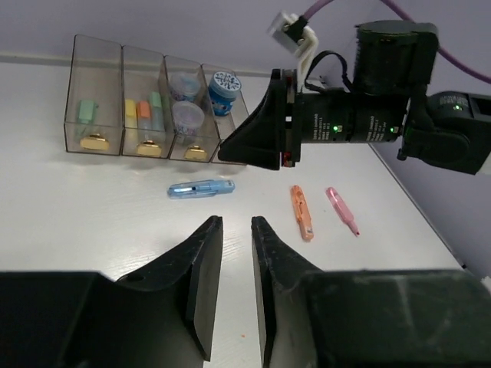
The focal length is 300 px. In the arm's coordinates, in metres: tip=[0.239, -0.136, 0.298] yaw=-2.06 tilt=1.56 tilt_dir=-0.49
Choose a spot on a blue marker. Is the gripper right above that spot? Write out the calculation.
Blue marker: pixel (205, 188)
Going straight down, the gripper lands at: (149, 341)
Error right in the image ≈ 0.045 m
Error up in the image ≈ 0.240 m
Image right, in the arm's axes = (cos(yaw), sin(yaw)) = (cos(-2.06), sin(-2.06)) = (-0.470, -0.883)
Image up, in the arm's axes = (-sin(yaw), cos(yaw)) = (0.883, -0.470)
Move = error right × image right + error up × image up = 0.045 × (-0.470, -0.883) + 0.240 × (0.883, -0.470) = (0.191, -0.153) m
New position = tip + move = (0.239, -0.136) + (0.191, -0.153) = (0.430, -0.289) m
Distance to move = √(0.191² + (-0.153)²) = 0.245 m
Lined up (within 0.02 m)? 0.245 ≥ 0.02, so no
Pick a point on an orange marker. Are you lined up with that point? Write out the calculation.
Orange marker: pixel (302, 214)
Going straight down, the gripper lands at: (149, 341)
Error right in the image ≈ 0.238 m
Error up in the image ≈ 0.239 m
Image right, in the arm's axes = (cos(yaw), sin(yaw)) = (cos(-2.06), sin(-2.06)) = (-0.470, -0.883)
Image up, in the arm's axes = (-sin(yaw), cos(yaw)) = (0.883, -0.470)
Move = error right × image right + error up × image up = 0.238 × (-0.470, -0.883) + 0.239 × (0.883, -0.470) = (0.099, -0.322) m
New position = tip + move = (0.239, -0.136) + (0.099, -0.322) = (0.338, -0.458) m
Distance to move = √(0.099² + (-0.322)²) = 0.337 m
Lined up (within 0.02 m)? 0.337 ≥ 0.02, so no
